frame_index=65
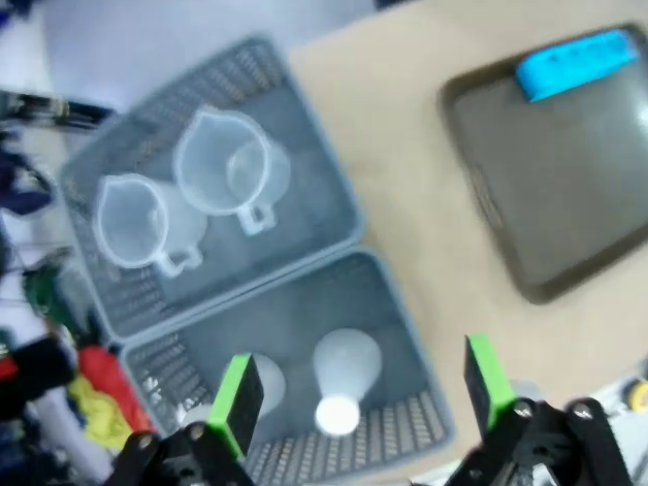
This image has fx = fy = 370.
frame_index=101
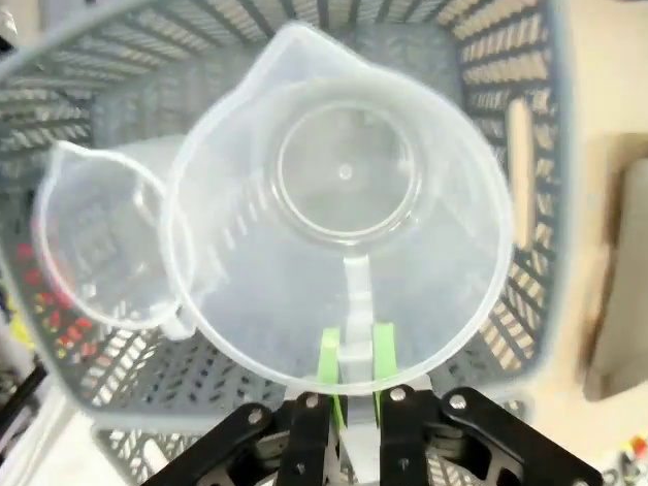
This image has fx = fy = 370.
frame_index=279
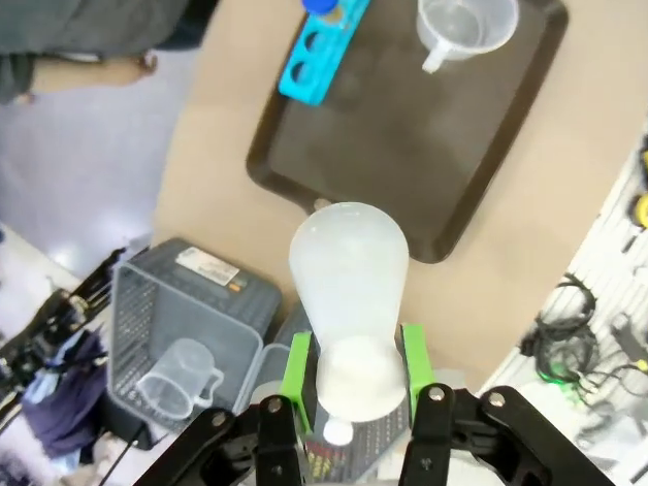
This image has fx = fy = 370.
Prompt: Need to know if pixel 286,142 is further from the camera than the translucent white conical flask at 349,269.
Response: Yes

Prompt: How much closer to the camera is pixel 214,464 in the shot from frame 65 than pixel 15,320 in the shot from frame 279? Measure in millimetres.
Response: 2098

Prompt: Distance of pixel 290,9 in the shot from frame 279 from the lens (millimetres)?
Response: 410

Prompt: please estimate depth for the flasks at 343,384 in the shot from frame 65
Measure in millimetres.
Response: 353

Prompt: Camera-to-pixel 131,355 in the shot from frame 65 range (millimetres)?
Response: 372

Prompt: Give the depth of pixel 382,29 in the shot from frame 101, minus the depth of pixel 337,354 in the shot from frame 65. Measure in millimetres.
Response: -178

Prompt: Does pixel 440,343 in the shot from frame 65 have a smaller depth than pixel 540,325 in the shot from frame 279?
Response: Yes

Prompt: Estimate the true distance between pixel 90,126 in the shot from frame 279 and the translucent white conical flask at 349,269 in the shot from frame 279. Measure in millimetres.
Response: 1830

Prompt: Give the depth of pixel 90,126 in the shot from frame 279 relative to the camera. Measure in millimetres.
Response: 1504

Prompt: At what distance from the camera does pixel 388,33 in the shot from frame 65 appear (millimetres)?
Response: 420

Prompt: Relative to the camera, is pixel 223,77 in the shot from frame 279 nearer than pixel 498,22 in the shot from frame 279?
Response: No

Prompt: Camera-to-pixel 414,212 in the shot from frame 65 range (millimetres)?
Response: 434

